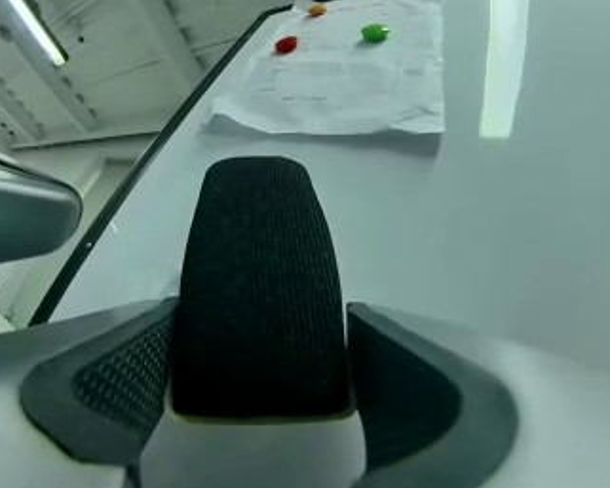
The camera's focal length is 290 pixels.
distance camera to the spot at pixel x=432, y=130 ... 6 in.
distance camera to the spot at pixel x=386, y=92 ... 7 in.
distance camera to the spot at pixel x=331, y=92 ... 8 in.
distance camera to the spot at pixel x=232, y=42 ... 62 in.
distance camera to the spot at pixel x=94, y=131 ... 110 in.
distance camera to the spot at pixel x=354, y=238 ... 6 in.
